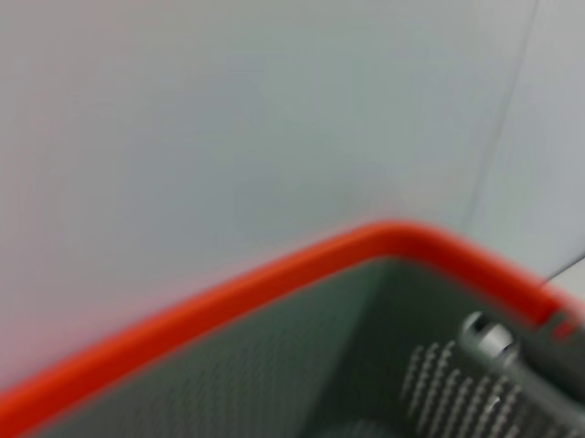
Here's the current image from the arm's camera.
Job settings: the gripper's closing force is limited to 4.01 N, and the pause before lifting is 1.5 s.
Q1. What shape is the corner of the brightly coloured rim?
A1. The corner of the rim is rounded.

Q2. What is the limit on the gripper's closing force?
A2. 4.01 N

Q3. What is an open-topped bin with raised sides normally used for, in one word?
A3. Storage

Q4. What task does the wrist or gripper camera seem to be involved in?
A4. It seems to be reaching into or moving over an open container, perhaps to pick up or place something.

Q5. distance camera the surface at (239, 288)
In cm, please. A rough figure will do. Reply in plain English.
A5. About 33 cm.

